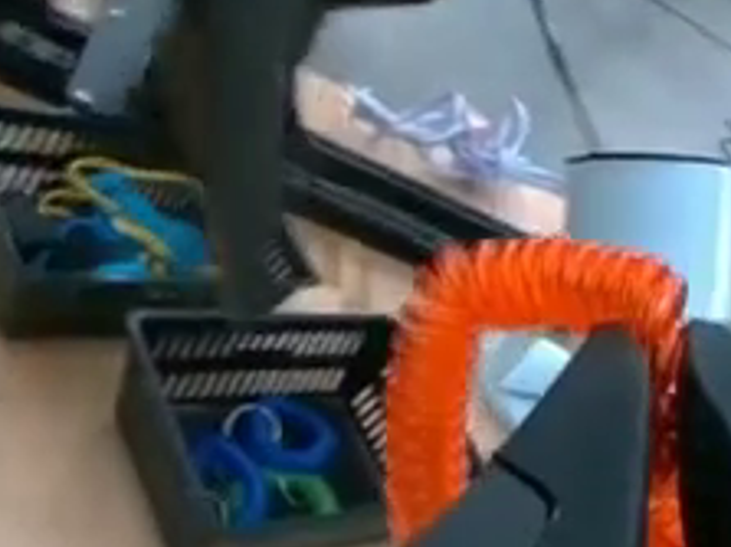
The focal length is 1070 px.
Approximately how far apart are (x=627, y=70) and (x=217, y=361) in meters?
3.560

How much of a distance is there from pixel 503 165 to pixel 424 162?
0.072 m

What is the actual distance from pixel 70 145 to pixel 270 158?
414 millimetres

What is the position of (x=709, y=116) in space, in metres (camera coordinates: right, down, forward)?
(1.320, -0.603, 3.922)

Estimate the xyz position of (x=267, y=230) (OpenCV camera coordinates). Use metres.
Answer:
(-0.014, -0.007, 0.169)

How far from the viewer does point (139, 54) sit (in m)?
0.679

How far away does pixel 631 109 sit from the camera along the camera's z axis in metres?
3.573

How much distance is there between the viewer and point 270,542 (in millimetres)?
454

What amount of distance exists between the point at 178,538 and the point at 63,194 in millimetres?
184

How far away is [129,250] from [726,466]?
46.7cm

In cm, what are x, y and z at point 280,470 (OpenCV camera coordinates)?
(-3.6, 8.8, 50.7)

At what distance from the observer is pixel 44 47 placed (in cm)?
63.8

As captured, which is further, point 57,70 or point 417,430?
point 57,70

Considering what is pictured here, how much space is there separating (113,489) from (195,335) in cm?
7.2

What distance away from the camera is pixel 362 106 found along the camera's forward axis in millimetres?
807

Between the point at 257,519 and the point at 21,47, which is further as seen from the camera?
the point at 21,47

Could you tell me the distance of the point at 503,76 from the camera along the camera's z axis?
11.158 ft

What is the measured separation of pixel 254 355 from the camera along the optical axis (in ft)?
1.733

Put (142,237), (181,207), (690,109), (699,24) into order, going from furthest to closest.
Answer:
(699,24) > (690,109) > (181,207) > (142,237)

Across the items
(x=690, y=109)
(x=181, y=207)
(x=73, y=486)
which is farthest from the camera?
(x=690, y=109)

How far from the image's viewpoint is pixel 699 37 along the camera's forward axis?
4.543 metres

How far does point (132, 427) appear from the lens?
48.2cm

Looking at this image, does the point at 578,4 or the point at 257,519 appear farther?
the point at 578,4
